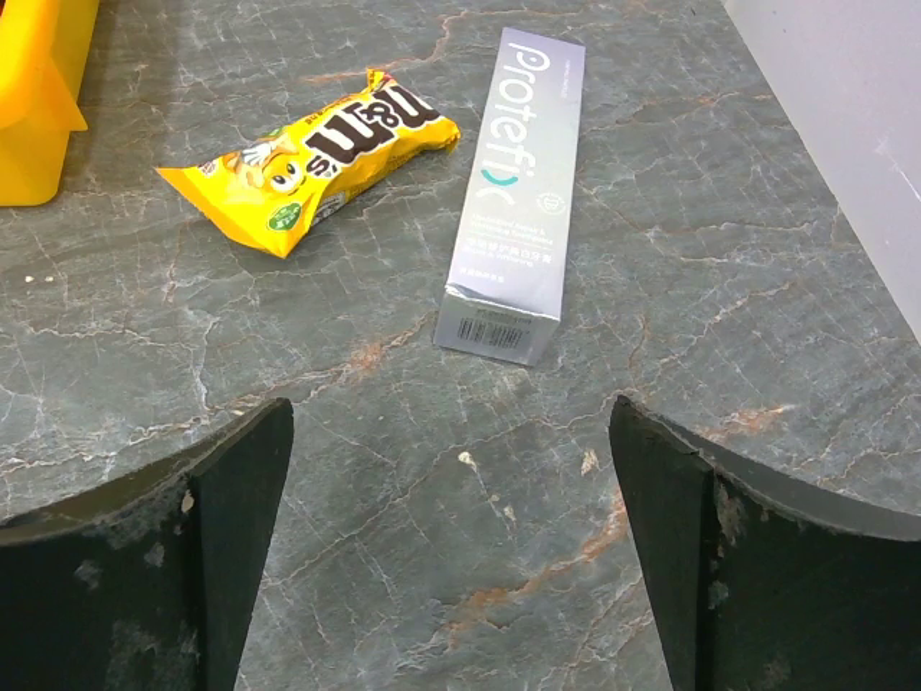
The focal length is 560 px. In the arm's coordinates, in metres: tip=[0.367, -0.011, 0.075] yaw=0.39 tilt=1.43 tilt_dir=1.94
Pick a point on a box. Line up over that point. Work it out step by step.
Box: at (504, 291)
Spot straight below the gripper: (425, 487)
Error right in the image ≈ 0.024 m
Error up in the image ≈ 0.060 m
Image right, in the arm's axes = (cos(yaw), sin(yaw)) = (cos(0.39), sin(0.39)) = (0.925, 0.380)
Image up, in the arm's axes = (-sin(yaw), cos(yaw)) = (-0.380, 0.925)
Move = error right · image right + error up · image up = 0.024 · (0.925, 0.380) + 0.060 · (-0.380, 0.925) = (-0.001, 0.065) m
Goal = tip + move = (0.367, -0.011) + (-0.001, 0.065) = (0.366, 0.054) m
Distance to move = √((-0.001)² + 0.065²) = 0.065 m
Lined up to begin with (within 0.02 m)? 0.065 ≥ 0.02, so no
